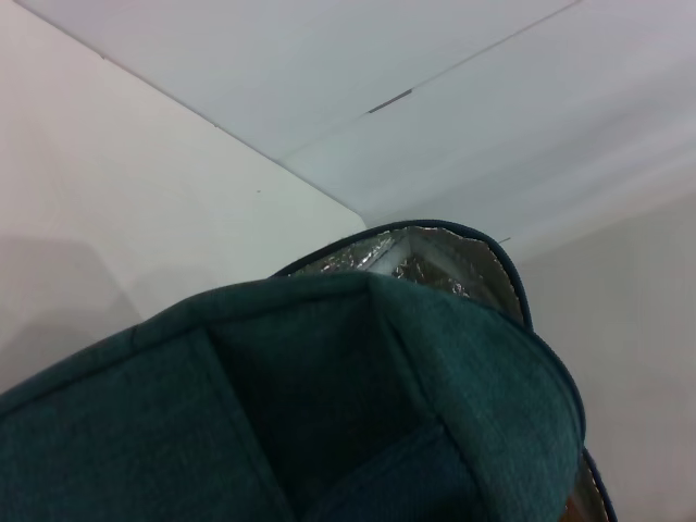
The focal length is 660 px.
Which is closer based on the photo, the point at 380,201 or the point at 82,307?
the point at 82,307

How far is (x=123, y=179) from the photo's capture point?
383mm

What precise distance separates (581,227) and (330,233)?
0.84 metres

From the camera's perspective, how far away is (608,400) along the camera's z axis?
1.47 m

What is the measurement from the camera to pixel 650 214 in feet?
4.87

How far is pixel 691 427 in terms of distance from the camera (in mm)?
1431

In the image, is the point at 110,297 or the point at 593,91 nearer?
the point at 110,297

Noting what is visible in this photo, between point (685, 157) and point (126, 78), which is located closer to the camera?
point (126, 78)

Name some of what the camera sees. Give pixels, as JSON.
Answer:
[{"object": "bag fabric", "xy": [382, 412]}]

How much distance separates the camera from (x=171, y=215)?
0.42 m

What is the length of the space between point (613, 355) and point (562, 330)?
4.65 inches

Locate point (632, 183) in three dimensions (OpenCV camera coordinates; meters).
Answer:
(0.507, -0.140, 1.163)

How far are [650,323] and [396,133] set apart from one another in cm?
106.6

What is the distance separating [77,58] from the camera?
387mm

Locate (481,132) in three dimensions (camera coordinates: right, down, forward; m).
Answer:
(0.150, -0.140, 0.708)

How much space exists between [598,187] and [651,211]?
459 mm

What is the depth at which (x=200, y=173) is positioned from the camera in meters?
0.48

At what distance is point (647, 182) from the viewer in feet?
3.92
